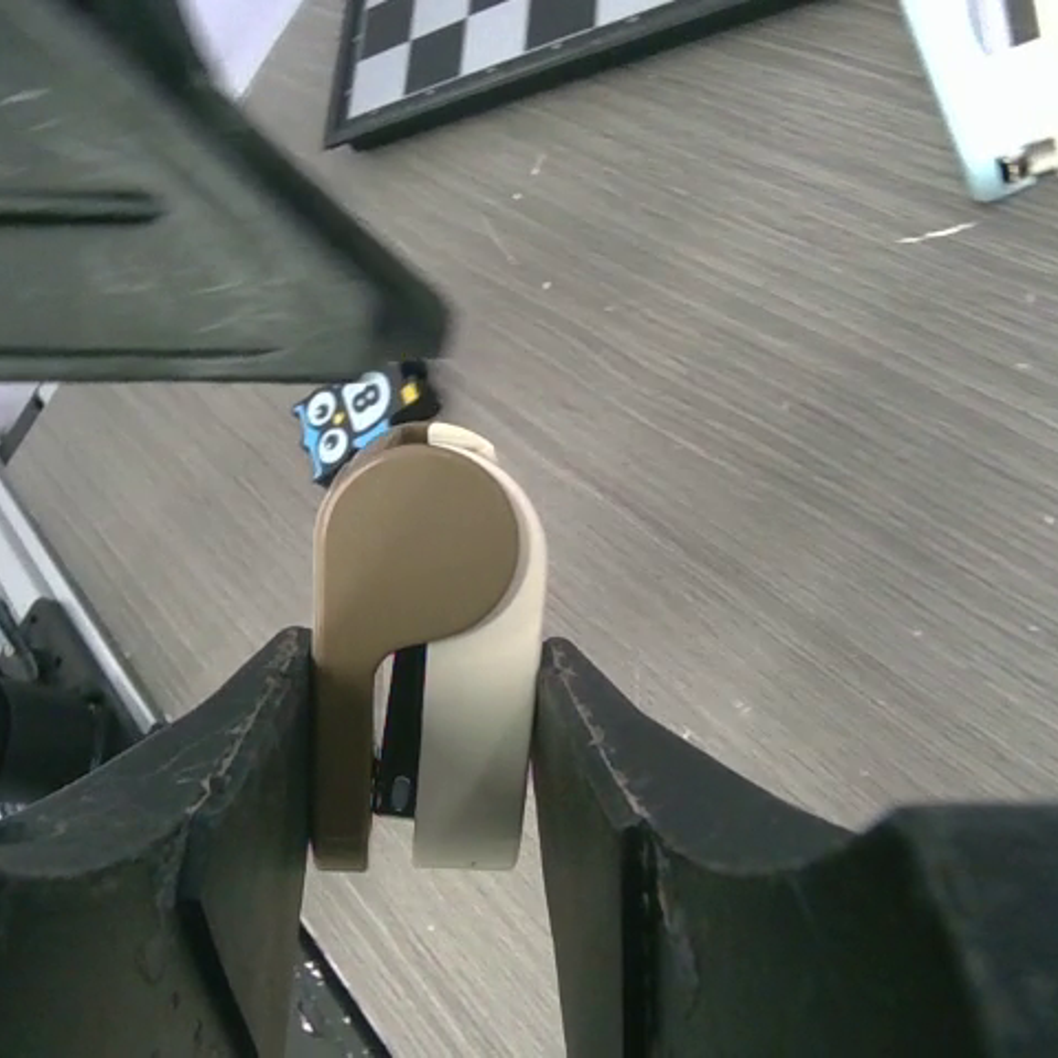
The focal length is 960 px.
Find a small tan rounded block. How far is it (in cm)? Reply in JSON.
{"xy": [424, 596], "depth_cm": 12.3}
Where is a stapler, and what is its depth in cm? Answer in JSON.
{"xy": [1003, 89], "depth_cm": 31.4}
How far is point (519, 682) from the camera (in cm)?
12.7
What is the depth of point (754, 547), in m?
0.349
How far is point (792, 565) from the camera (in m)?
0.340
